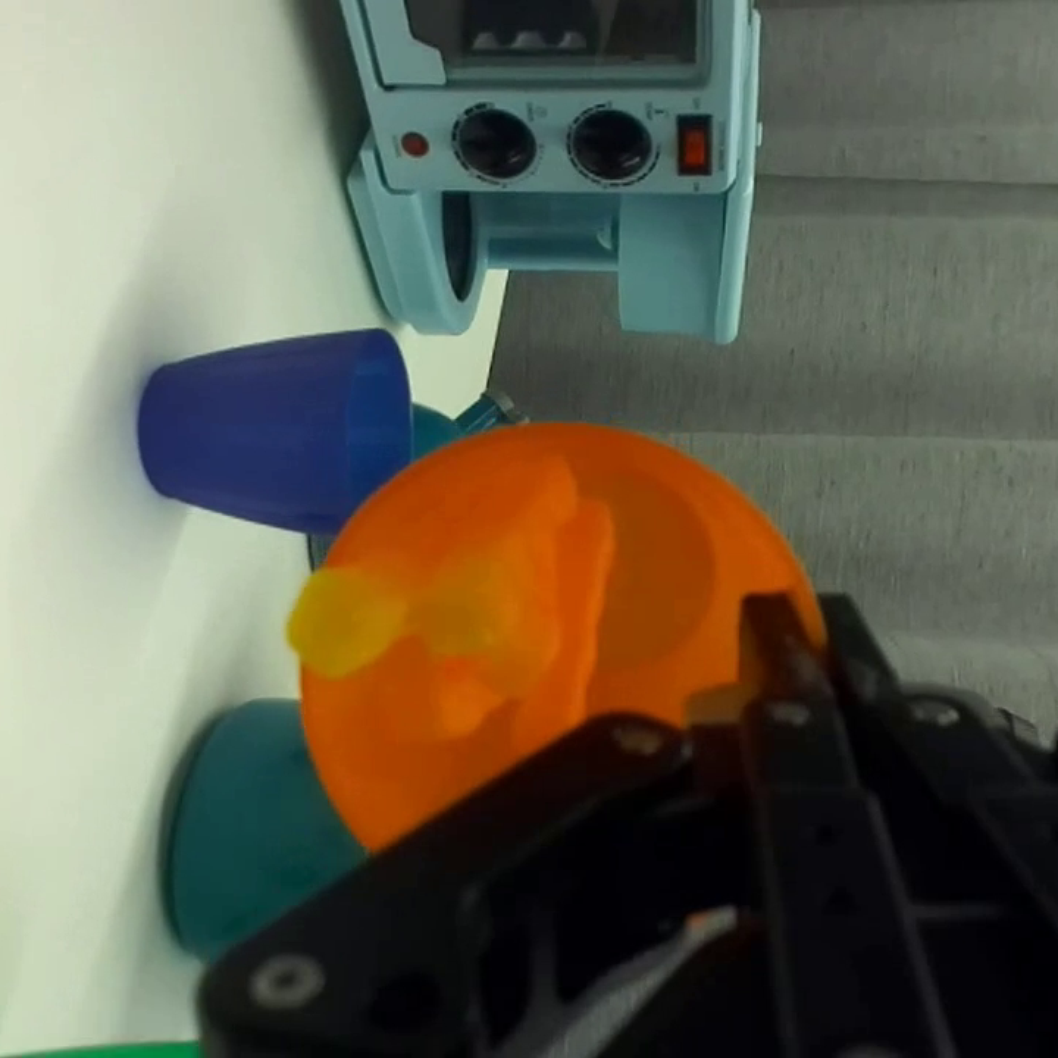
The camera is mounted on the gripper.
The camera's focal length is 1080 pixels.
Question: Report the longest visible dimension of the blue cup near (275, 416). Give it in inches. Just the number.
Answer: 4.0

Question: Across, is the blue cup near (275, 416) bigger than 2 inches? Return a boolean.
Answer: True

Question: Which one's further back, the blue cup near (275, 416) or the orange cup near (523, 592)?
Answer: blue cup

